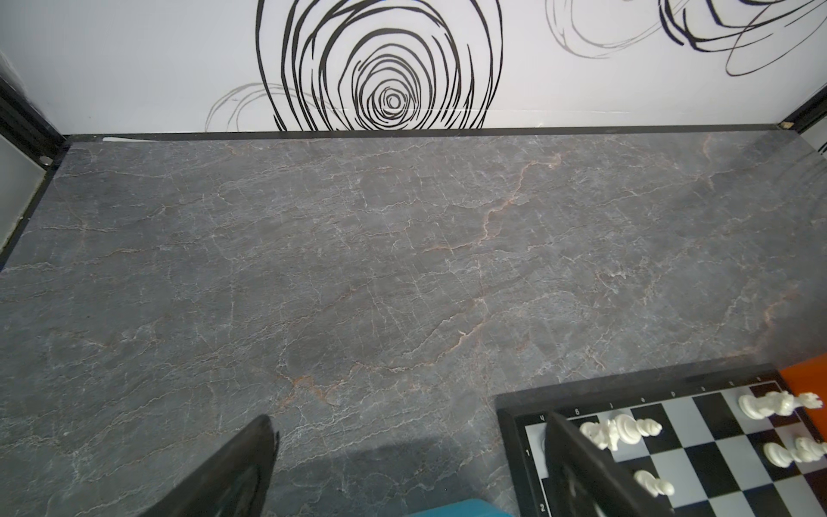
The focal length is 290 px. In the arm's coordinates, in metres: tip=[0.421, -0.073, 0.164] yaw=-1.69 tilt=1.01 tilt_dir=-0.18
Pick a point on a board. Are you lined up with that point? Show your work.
Board: at (704, 453)
Spot straight below the gripper: (390, 443)
Gap right in the image ≈ 0.254 m
Gap up in the image ≈ -0.010 m
Image right, in the arm's axes = (cos(yaw), sin(yaw)) = (cos(-1.69), sin(-1.69)) = (-0.119, -0.993)
Image up, in the arm's axes = (-sin(yaw), cos(yaw)) = (0.993, -0.119)
Move = gap right · image right + gap up · image up = 0.254 · (-0.119, -0.993) + (-0.010) · (0.993, -0.119) = (-0.040, -0.251) m
Goal = tip + move = (0.421, -0.073) + (-0.040, -0.251) = (0.381, -0.324) m
Length of the move = √((-0.040)² + (-0.251)²) = 0.254 m
Lined up (within 0.02 m)? 0.254 ≥ 0.02, so no
